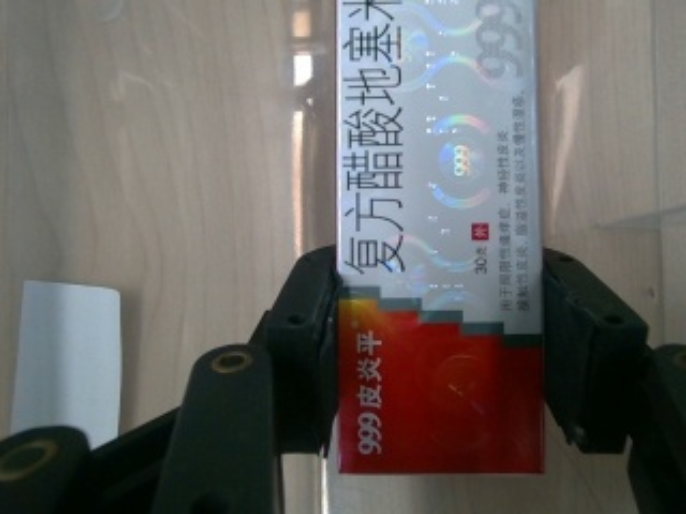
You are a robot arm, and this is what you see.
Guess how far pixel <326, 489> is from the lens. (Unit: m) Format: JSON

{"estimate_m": 0.116}

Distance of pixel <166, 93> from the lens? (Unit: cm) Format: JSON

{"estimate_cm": 13.1}

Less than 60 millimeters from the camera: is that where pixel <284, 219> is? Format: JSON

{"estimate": false}

